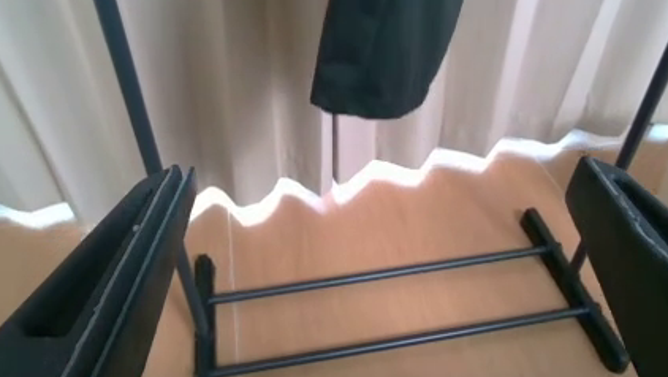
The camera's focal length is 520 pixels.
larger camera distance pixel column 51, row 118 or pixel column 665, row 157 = pixel column 665, row 157
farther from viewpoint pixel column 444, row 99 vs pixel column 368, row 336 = pixel column 444, row 99
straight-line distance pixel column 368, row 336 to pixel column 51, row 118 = 2.7 ft
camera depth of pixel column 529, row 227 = 4.0 ft
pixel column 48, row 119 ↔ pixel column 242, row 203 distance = 1.5 ft
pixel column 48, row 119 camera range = 3.7 ft
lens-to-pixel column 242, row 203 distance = 4.3 ft
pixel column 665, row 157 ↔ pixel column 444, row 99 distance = 2.2 ft
